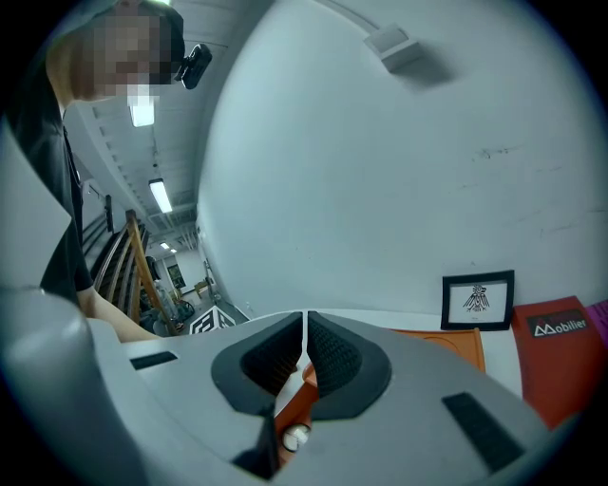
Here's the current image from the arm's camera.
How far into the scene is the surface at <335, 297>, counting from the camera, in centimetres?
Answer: That's 47.0 cm.
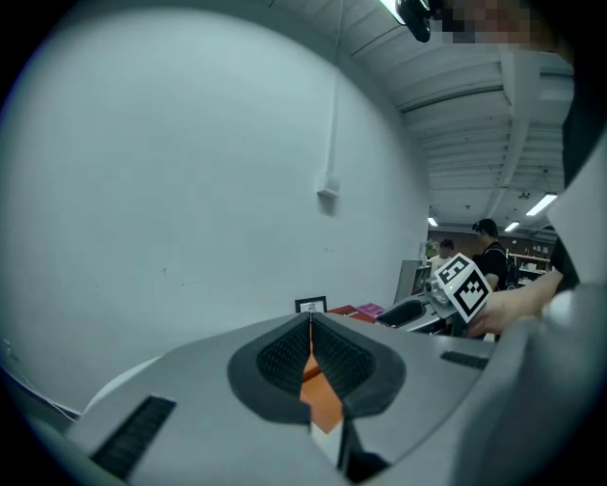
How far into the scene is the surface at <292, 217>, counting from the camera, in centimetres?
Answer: That's 51.3 cm.
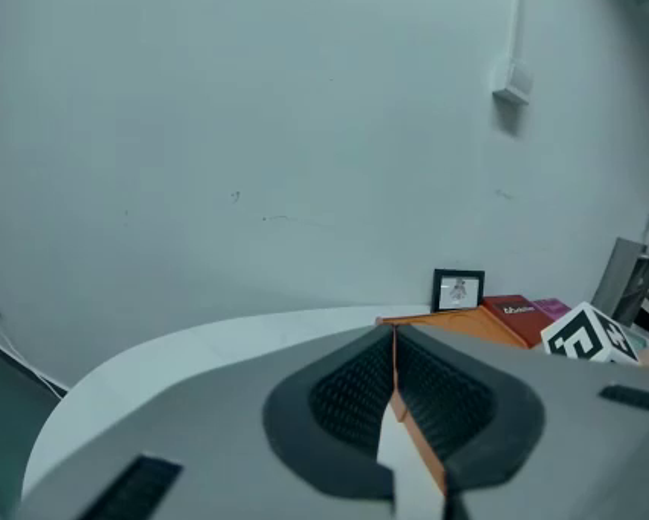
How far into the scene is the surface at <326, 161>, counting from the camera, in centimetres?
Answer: That's 39.4 cm.
